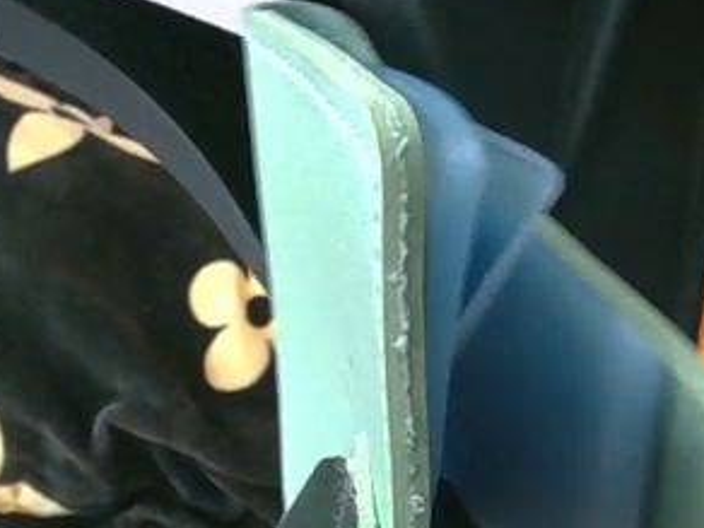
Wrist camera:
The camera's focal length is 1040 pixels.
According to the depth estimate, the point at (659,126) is 5 in from the camera.
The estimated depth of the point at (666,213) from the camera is 5 in.
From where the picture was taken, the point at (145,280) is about 28 in away.
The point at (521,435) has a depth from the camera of 5 in.
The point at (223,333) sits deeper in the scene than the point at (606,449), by 23 in.
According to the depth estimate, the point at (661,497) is 4 in from the camera.
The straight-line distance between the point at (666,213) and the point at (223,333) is 23 in.
